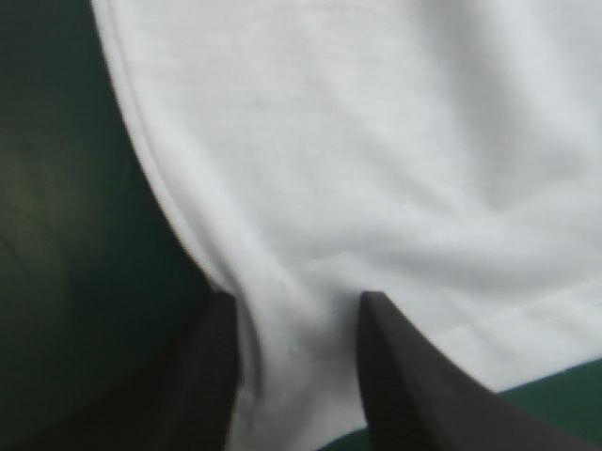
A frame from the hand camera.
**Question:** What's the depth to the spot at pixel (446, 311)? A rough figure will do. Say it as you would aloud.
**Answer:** five inches

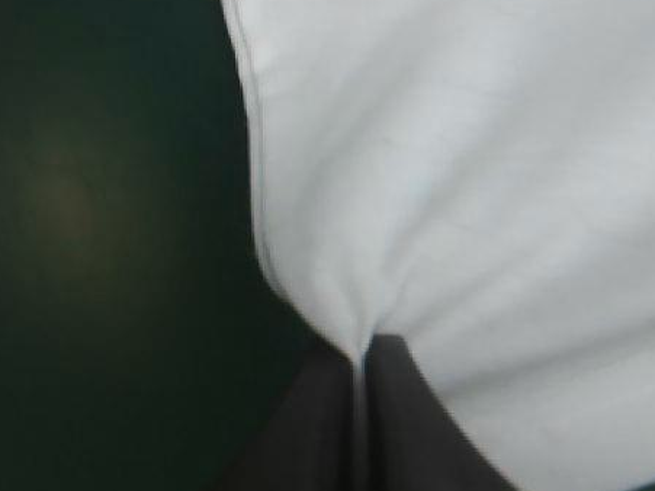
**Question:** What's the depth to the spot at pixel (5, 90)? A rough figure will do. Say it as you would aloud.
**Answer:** eight inches

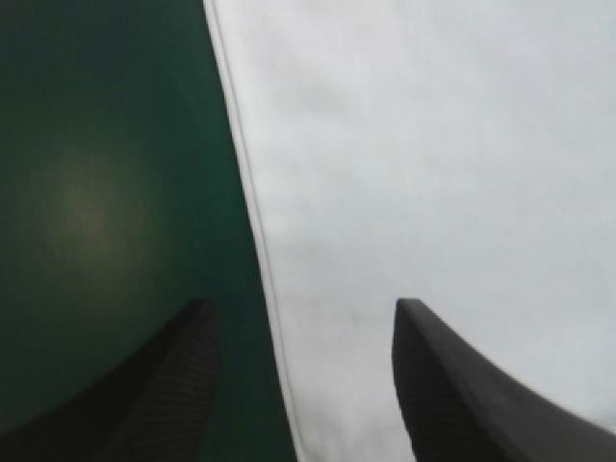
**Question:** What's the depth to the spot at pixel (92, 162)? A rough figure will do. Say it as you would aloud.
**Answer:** seven inches

